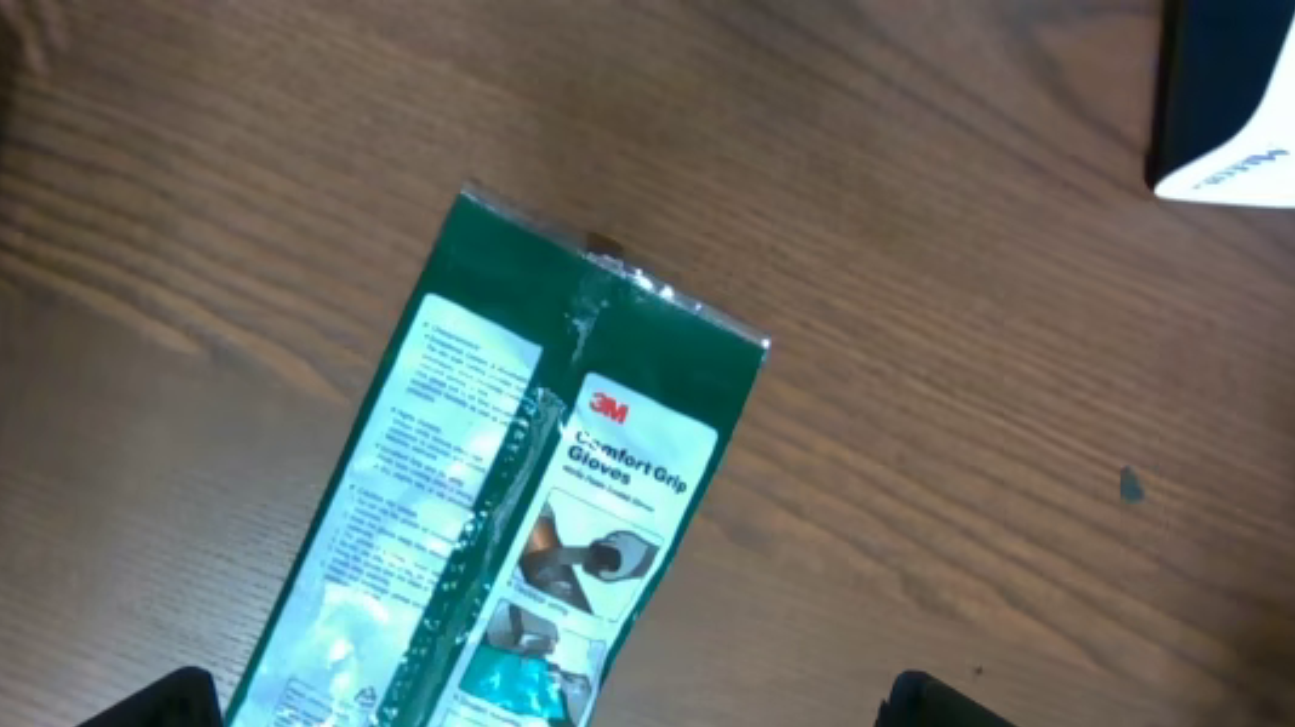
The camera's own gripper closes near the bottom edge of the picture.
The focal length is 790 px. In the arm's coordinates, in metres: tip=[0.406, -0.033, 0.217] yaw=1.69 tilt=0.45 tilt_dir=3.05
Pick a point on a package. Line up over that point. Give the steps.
Package: pixel (551, 410)
Spot straight below the gripper: (486, 513)
Gap right in the image ~ 0.024 m
Gap up in the image ~ 0.040 m
Image right, in the arm's axes = (cos(yaw), sin(yaw)) = (cos(1.69), sin(1.69)) = (-0.119, 0.993)
Image up, in the arm's axes = (-sin(yaw), cos(yaw)) = (-0.993, -0.119)
Move = gap right * image right + gap up * image up = 0.024 * (-0.119, 0.993) + 0.040 * (-0.993, -0.119) = (-0.043, 0.019) m
Goal = tip + move = (0.406, -0.033) + (-0.043, 0.019) = (0.363, -0.014) m
Length of the move = sqrt((-0.043)**2 + 0.019**2) = 0.047 m
Lined up to begin with (within 0.02 m)? 0.047 >= 0.02, so no
